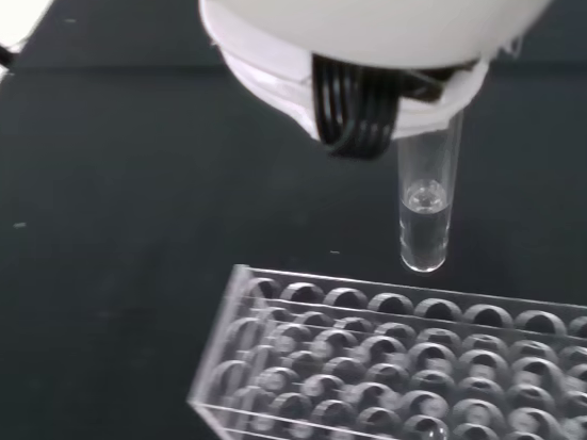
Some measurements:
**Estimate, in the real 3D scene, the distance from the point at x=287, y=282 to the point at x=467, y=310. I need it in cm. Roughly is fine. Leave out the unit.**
12

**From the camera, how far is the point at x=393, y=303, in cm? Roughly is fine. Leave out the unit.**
41

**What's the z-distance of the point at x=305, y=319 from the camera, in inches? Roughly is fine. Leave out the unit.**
16

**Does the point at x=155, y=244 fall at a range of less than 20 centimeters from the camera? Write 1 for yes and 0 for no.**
0

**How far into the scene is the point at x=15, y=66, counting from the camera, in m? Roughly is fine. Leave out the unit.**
0.63

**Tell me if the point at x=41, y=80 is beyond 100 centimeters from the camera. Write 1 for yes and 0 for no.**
0

